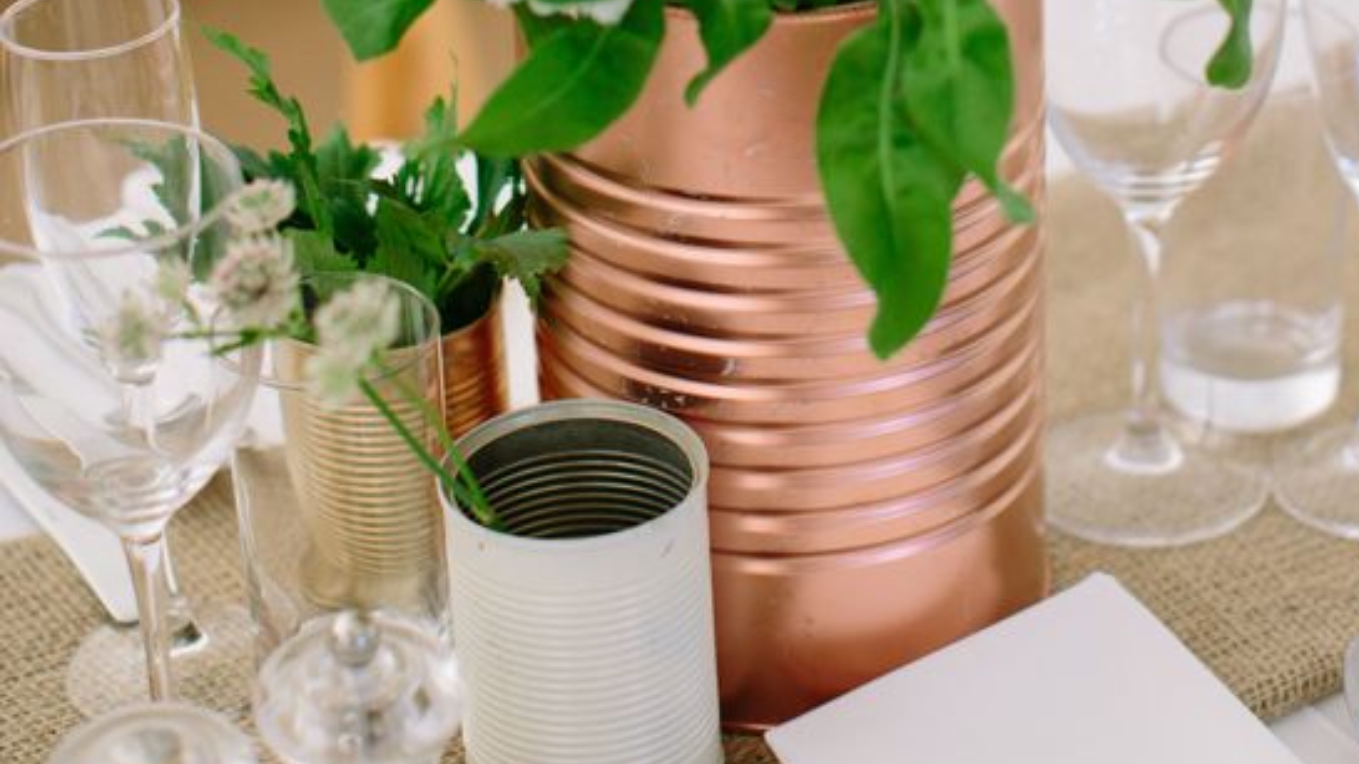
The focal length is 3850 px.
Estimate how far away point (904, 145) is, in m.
1.012
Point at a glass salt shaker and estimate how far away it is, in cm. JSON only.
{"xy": [359, 700], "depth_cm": 103.8}
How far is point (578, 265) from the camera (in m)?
1.125
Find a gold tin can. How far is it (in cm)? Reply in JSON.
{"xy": [797, 374], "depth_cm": 110.0}
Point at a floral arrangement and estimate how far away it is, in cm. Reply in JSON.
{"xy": [399, 205], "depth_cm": 114.6}
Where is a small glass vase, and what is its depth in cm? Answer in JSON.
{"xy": [342, 486], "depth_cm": 110.2}
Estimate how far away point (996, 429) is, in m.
1.142
